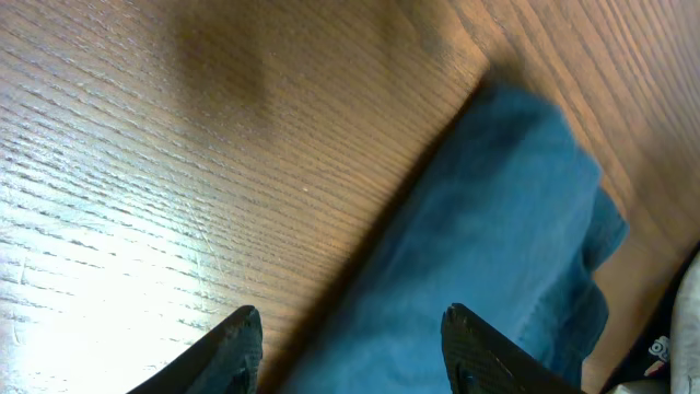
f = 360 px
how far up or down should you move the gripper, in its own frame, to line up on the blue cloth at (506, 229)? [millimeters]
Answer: down by 35
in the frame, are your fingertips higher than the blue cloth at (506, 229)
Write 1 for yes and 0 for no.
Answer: 0
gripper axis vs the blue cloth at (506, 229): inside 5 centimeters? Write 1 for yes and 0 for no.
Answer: 0
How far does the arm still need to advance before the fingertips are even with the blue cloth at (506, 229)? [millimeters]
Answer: 106
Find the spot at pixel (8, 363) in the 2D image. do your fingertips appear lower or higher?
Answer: higher
